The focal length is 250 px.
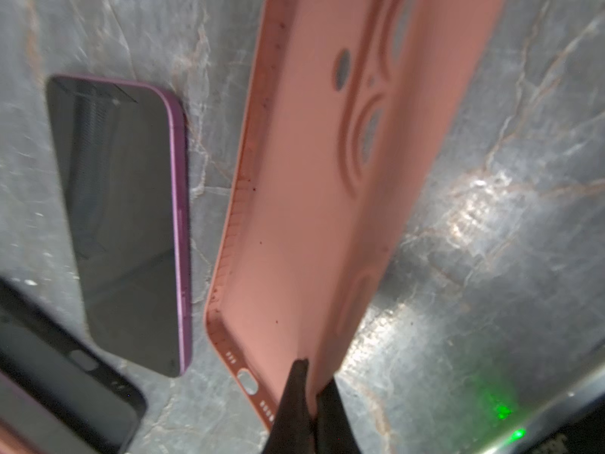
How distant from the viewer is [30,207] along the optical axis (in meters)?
0.161

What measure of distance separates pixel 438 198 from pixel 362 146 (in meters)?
0.035

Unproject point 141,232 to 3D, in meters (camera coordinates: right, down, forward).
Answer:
(-0.087, 0.003, 0.141)

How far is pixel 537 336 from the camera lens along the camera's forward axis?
9.7cm

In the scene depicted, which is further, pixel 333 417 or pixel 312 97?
pixel 312 97

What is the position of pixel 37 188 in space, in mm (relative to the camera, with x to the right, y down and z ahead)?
(-155, -21, 155)

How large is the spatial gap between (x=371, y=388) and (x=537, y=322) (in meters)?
0.077

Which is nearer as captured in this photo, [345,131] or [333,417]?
[333,417]

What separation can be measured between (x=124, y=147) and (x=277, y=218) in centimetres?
8.7

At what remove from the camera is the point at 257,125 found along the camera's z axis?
101 mm

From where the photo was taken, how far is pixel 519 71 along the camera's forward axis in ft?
0.259

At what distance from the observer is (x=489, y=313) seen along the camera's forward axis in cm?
10.1

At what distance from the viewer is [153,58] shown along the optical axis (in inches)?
4.48

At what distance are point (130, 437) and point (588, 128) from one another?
0.302 meters

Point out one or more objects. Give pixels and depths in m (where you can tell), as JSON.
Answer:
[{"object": "empty pink case", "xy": [317, 188]}, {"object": "grey table", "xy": [514, 197], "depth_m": 0.088}, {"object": "purple-edged phone", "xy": [121, 220], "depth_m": 0.143}]

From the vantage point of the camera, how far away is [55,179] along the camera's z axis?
15.0cm

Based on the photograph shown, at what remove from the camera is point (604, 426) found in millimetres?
88

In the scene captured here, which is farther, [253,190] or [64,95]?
[64,95]
